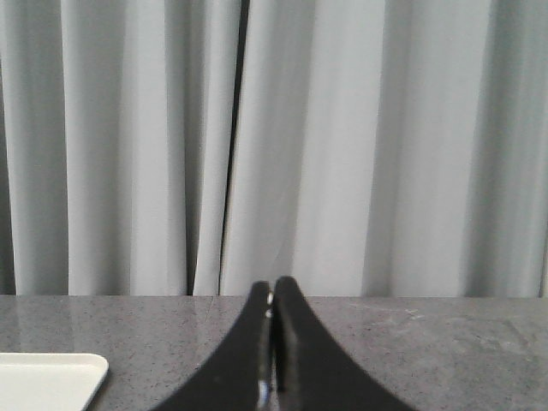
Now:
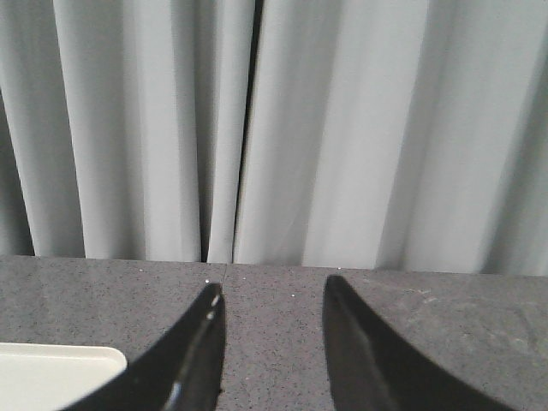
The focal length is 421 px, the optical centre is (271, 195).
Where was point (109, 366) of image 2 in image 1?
[91, 373]
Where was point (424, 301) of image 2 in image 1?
[412, 318]
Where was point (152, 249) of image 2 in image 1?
[138, 284]
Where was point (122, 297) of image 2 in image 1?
[104, 320]
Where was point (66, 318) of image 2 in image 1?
[45, 337]
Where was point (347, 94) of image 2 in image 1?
[321, 125]
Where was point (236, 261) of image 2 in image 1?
[223, 294]
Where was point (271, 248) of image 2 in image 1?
[258, 279]
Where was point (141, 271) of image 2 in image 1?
[125, 301]
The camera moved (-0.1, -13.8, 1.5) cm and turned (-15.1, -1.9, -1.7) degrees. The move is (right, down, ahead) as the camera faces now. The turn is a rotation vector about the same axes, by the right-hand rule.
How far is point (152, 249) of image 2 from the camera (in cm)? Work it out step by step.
In image 1: (138, 284)
Lens distortion: small
Without the rotation = (138, 284) rotated by (15.1, 1.9, 1.7) degrees = (155, 168)
Disparity in y = 168 − 249 = -81 px
Pixels from centre = 168 − 195 = -27 px
Depth = (focal length × move down − pixels from centre × move ahead) ÷ disparity = (421 × (-13.8) − (-27) × 1.5) ÷ (-81) = (-5809.8 − (-40.5)) ÷ (-81) = -5769.3 ÷ (-81) = 71.2 cm
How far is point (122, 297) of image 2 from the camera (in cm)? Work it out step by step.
In image 1: (104, 320)
Lens distortion: small
Without the rotation = (104, 320) rotated by (15.1, 1.9, 1.7) degrees = (124, 200)
Disparity in y = 200 − 297 = -97 px
Pixels from centre = 200 − 195 = 5 px
Depth = (focal length × move down − pixels from centre × move ahead) ÷ disparity = (421 × (-13.8) − 5 × 1.5) ÷ (-97) = (-5809.8 − 7.5) ÷ (-97) = -5817.3 ÷ (-97) = 60.0 cm
